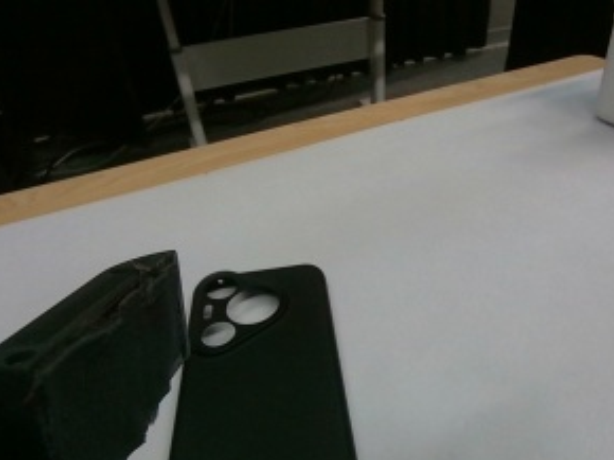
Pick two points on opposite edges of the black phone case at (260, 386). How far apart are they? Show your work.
Real span ~ 7.5 cm
Edges: (183, 386), (341, 386)
Span in the image = 341 - 183 = 158 px
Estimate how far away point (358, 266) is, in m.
0.297
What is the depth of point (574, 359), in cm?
23.7
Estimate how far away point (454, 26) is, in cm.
248.0
